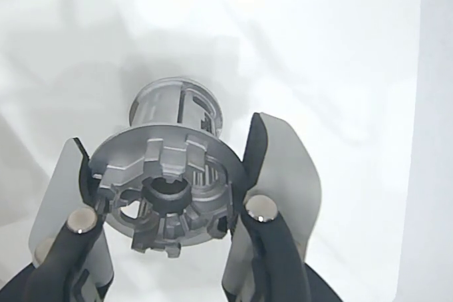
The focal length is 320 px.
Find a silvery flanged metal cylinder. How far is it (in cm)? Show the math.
Pixel: (167, 175)
Edge pixels: (98, 194), (226, 145)
Apparent size = sqrt((226 - 98)^2 + (194 - 145)^2) = 137 px
True size: about 4.4 cm
Depth = focal length * true size / apparent size = 320 * 4.4 / 137 = 10.3 cm
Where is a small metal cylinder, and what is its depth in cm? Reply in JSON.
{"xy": [165, 109], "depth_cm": 12.9}
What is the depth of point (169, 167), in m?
0.10
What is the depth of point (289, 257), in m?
0.07
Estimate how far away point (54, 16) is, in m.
0.15
